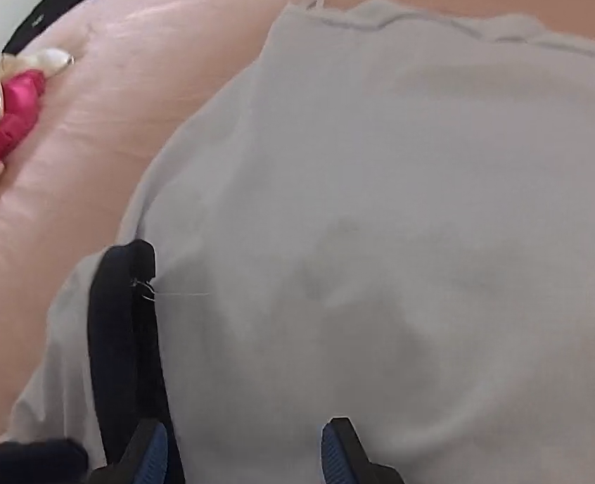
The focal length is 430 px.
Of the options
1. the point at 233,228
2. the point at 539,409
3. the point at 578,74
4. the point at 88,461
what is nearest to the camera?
the point at 539,409

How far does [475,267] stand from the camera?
0.425ft

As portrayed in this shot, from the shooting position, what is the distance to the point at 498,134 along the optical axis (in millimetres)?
194

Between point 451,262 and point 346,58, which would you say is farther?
point 346,58

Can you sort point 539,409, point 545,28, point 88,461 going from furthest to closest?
point 545,28 → point 88,461 → point 539,409

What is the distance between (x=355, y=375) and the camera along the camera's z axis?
0.117 metres

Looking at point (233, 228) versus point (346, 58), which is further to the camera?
point (346, 58)

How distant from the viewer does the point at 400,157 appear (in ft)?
0.650

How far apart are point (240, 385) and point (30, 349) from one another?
0.126 m

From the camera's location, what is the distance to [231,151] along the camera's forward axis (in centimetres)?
21.1

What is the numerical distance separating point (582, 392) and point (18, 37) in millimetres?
2135

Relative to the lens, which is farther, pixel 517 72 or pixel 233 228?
pixel 517 72

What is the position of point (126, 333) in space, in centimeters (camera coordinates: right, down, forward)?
(-5.5, 2.8, 13.1)

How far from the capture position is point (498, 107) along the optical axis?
20.7 cm

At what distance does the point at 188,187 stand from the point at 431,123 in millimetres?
124

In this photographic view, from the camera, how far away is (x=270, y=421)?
116 millimetres

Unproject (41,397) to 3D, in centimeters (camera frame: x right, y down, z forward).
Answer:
(-9.7, 5.6, 13.6)

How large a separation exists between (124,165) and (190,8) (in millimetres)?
337

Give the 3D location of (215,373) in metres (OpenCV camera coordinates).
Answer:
(-0.025, 0.040, 0.128)

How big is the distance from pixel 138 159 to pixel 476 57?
225 millimetres

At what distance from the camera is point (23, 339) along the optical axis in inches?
7.31

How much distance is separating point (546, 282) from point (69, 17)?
96.1 centimetres

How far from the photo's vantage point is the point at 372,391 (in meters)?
0.113
